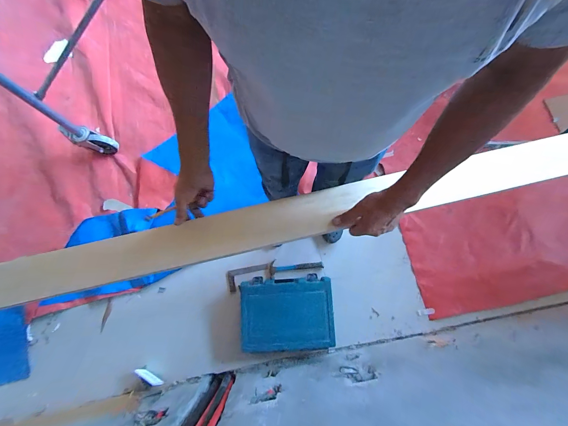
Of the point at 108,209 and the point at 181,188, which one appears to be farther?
the point at 108,209

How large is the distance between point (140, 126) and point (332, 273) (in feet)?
4.41

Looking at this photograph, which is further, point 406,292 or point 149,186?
point 149,186

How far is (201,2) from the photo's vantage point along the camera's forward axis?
0.20 meters

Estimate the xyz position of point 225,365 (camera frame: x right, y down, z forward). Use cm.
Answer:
(-26.9, 70.3, 117.8)

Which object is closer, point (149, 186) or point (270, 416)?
point (270, 416)

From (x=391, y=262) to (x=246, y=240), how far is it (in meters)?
0.96

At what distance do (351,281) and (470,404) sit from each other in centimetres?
62.3

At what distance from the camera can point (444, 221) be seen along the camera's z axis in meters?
1.38

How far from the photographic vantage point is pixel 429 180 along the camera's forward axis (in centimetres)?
45.2

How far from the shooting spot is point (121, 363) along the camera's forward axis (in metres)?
1.14

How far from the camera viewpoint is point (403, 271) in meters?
1.26

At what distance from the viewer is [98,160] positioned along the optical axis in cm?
133.3

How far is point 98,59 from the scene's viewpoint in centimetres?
152.5

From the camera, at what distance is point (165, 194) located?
55.08 inches

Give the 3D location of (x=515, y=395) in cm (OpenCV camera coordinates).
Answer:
(61.5, 48.4, 67.9)

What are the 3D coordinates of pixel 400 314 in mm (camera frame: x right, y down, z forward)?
(557, 483, 1221)

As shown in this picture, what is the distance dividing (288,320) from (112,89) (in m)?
1.62

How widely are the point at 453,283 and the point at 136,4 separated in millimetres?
2413

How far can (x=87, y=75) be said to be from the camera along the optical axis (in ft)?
5.10

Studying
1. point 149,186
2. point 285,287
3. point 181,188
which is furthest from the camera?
point 149,186

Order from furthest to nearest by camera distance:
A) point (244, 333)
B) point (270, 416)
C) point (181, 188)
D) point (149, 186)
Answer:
point (149, 186), point (244, 333), point (270, 416), point (181, 188)

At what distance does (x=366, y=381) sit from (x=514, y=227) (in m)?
1.15
